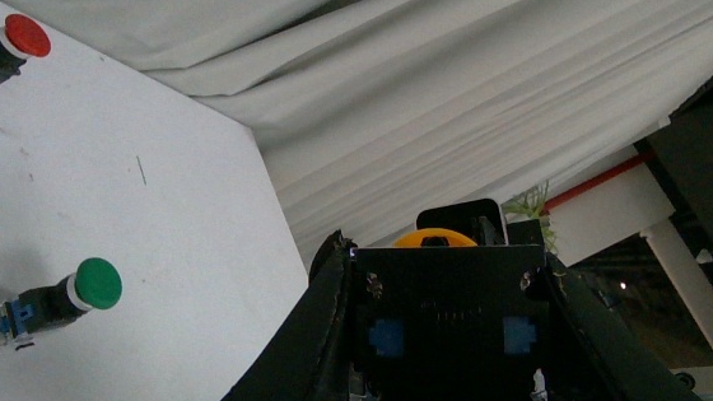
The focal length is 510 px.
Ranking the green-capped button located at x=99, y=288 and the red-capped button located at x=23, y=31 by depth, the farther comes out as the red-capped button.
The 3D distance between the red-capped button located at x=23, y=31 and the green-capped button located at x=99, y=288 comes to 218 mm.
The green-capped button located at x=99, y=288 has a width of 33 mm.
